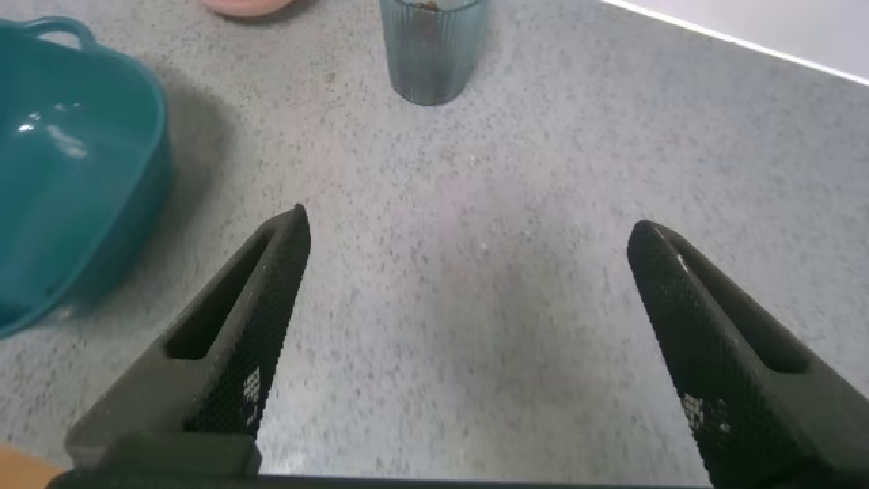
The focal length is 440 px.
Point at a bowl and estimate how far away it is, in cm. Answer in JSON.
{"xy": [86, 158], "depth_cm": 35.0}
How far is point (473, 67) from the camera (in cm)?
41.2
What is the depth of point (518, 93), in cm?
40.7
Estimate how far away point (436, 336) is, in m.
0.325
